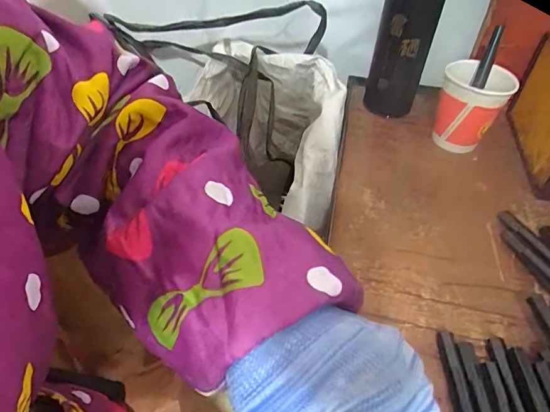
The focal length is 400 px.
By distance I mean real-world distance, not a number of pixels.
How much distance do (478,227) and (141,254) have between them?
333 mm

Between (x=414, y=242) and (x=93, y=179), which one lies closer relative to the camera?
(x=93, y=179)

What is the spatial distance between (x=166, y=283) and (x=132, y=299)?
3.1cm

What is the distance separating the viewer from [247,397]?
0.16 meters

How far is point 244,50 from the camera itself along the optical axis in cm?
55.4

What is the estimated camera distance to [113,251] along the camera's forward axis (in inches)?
8.30

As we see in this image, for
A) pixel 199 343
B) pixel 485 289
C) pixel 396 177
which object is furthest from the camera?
pixel 396 177

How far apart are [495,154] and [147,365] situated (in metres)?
0.54

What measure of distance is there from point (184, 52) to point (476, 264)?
1.558ft

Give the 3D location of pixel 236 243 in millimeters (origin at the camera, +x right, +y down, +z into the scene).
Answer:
(-18, 17, 184)

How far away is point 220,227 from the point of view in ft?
0.62

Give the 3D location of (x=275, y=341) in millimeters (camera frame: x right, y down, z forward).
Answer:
(0, 54, 161)

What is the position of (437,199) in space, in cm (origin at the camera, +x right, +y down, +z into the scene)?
(17.2, -0.7, 42.7)

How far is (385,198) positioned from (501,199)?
0.402 ft

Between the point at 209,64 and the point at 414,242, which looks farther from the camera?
the point at 209,64

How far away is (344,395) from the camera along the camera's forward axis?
0.15 meters

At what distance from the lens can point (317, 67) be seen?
52.8 cm

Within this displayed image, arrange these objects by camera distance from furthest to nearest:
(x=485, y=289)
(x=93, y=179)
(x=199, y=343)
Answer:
(x=485, y=289) > (x=93, y=179) > (x=199, y=343)

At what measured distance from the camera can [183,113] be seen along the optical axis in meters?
0.24

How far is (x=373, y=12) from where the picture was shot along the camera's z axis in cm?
54.7

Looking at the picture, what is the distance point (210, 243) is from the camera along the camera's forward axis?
0.606 feet

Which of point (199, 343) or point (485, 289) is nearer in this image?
point (199, 343)

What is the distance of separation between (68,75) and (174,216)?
105 millimetres
